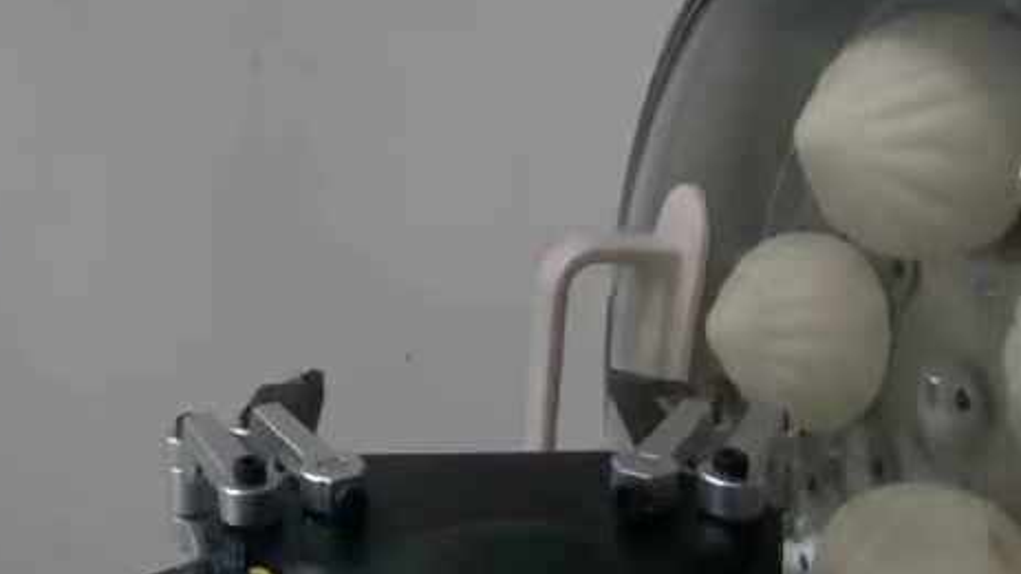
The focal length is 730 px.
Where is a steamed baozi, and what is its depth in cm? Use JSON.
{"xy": [925, 122], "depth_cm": 20.8}
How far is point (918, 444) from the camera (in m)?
0.241
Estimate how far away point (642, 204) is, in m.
0.343
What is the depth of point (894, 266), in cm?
25.6
